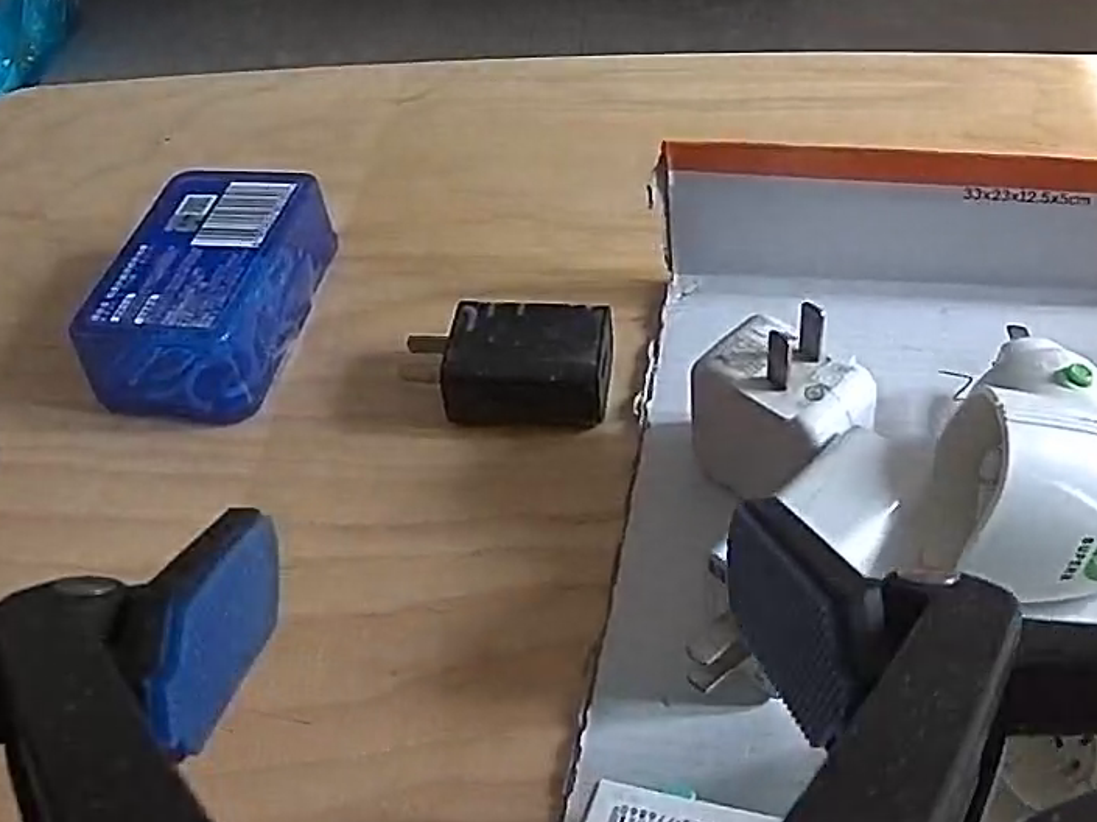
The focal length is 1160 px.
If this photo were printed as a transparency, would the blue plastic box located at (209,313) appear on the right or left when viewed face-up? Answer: left
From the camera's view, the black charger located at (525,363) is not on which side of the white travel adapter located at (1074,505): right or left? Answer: right
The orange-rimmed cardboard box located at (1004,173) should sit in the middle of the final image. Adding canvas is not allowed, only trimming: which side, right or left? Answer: left
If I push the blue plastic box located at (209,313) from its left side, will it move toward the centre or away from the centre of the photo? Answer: toward the centre
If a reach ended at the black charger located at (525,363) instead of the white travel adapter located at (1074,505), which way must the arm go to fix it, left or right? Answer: right
